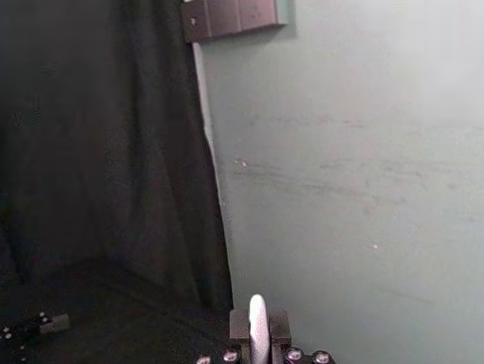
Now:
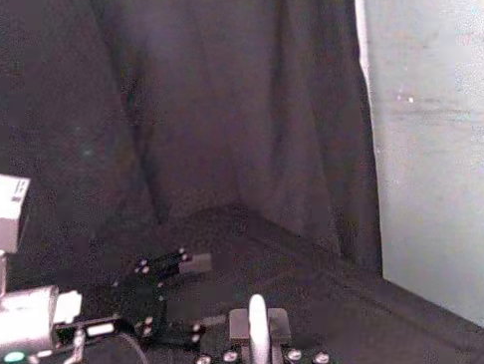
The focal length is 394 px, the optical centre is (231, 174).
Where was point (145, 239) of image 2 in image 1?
[4, 300]
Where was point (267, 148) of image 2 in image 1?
[127, 204]
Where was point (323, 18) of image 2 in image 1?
[173, 94]
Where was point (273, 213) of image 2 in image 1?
[135, 263]
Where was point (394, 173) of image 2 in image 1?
[237, 222]
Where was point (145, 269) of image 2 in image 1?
[8, 335]
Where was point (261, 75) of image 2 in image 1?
[120, 140]
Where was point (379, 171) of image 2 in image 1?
[226, 220]
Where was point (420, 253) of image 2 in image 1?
[260, 288]
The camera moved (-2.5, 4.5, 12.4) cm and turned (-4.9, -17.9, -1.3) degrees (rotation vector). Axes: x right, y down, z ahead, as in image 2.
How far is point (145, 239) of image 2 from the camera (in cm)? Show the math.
Match in image 1: (4, 300)
Lens distortion: small
Without the rotation = (4, 300) rotated by (4.9, 17.9, 1.3) degrees = (148, 248)
Disparity in y = 248 − 239 = 9 px, too small to triangulate
Depth ≈ 78.9 cm
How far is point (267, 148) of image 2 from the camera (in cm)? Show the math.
Match in image 1: (127, 204)
Lens distortion: small
Without the rotation = (127, 204) rotated by (4.9, 17.9, 1.3) degrees = (252, 169)
Disparity in y = 169 − 148 = 21 px
Pixels from centre = 169 − 174 = -5 px
Depth = (focal length × move down − pixels from centre × move ahead) ÷ disparity = (394 × 4.5 − (-5) × 12.4) ÷ 21 = (1773 − (-62)) ÷ 21 = 1835 ÷ 21 = 87.4 cm
